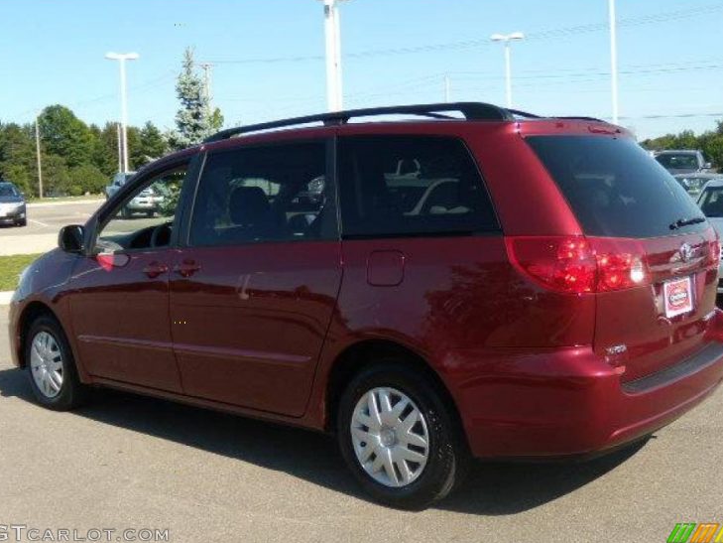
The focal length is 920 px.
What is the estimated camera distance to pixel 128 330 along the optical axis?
595 cm

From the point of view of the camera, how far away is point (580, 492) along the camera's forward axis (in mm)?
4747

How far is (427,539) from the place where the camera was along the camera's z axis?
4.23 meters

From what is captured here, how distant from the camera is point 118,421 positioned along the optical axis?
6.55m

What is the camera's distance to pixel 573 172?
14.3 feet

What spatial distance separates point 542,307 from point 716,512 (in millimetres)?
1390

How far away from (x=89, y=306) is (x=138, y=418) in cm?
94

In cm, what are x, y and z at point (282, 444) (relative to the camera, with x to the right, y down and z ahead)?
(-51, 111, 589)

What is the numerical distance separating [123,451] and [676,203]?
3625 mm

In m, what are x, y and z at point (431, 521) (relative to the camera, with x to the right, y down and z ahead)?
(0.34, 1.21, 4.45)

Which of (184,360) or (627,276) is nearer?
(627,276)

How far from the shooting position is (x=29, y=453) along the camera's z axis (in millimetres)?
5768

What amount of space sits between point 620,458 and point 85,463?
3.16 metres

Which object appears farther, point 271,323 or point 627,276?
point 271,323

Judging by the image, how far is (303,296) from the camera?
15.8 feet

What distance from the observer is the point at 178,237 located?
565 cm

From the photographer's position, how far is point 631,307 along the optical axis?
420cm

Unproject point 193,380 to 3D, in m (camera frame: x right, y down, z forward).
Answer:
(-1.01, 0.66, 5.55)

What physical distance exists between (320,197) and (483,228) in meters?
1.04

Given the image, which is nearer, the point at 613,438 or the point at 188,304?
the point at 613,438

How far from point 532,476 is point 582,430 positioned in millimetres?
1078
